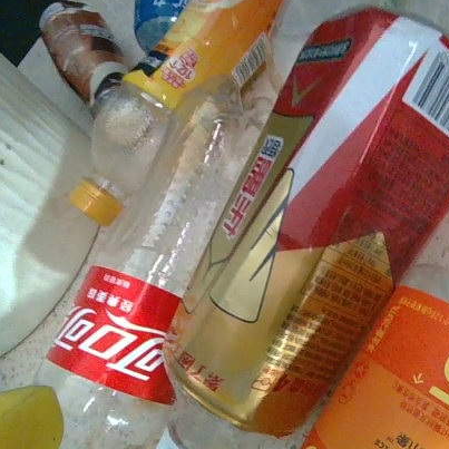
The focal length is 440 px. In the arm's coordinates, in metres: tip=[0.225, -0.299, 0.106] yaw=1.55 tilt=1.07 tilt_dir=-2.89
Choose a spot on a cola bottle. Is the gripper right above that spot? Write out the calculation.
Cola bottle: pixel (133, 320)
Where the gripper would land: (330, 434)
Gap right in the picture ≈ -0.085 m
Gap up in the picture ≈ 0.049 m
Picture right, in the arm's axes = (cos(yaw), sin(yaw)) = (cos(1.55), sin(1.55)) = (0.021, 1.000)
Picture up, in the arm's axes = (-sin(yaw), cos(yaw)) = (-1.000, 0.021)
Move = gap right * picture right + gap up * picture up = -0.085 * (0.021, 1.000) + 0.049 * (-1.000, 0.021) = (-0.051, -0.084) m
Goal = tip + move = (0.225, -0.299) + (-0.051, -0.084) = (0.174, -0.383) m
Distance to move = sqrt((-0.051)^2 + (-0.084)^2) = 0.098 m
Lined up (within 0.02 m)? 0.098 >= 0.02, so no
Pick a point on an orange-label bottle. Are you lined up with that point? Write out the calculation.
Orange-label bottle: pixel (433, 420)
Where the gripper would land: (330, 434)
Gap right in the picture ≈ 0.029 m
Gap up in the picture ≈ 0.002 m
Picture right, in the arm's axes = (cos(yaw), sin(yaw)) = (cos(1.55), sin(1.55)) = (0.021, 1.000)
Picture up, in the arm's axes = (-sin(yaw), cos(yaw)) = (-1.000, 0.021)
Move = gap right * picture right + gap up * picture up = 0.029 * (0.021, 1.000) + 0.002 * (-1.000, 0.021) = (-0.001, 0.029) m
Goal = tip + move = (0.225, -0.299) + (-0.001, 0.029) = (0.224, -0.270) m
Distance to move = sqrt((-0.001)^2 + 0.029^2) = 0.029 m
Lined up (within 0.02 m)? 0.029 >= 0.02, so no
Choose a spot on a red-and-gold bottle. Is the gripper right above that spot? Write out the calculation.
Red-and-gold bottle: pixel (322, 220)
Where the gripper would land: (330, 434)
Gap right in the picture ≈ 0.009 m
Gap up in the picture ≈ 0.056 m
Picture right, in the arm's axes = (cos(yaw), sin(yaw)) = (cos(1.55), sin(1.55)) = (0.021, 1.000)
Picture up, in the arm's axes = (-sin(yaw), cos(yaw)) = (-1.000, 0.021)
Move = gap right * picture right + gap up * picture up = 0.009 * (0.021, 1.000) + 0.056 * (-1.000, 0.021) = (-0.056, 0.010) m
Goal = tip + move = (0.225, -0.299) + (-0.056, 0.010) = (0.169, -0.289) m
Distance to move = sqrt((-0.056)^2 + 0.010^2) = 0.057 m
Lined up (within 0.02 m)? 0.057 >= 0.02, so no
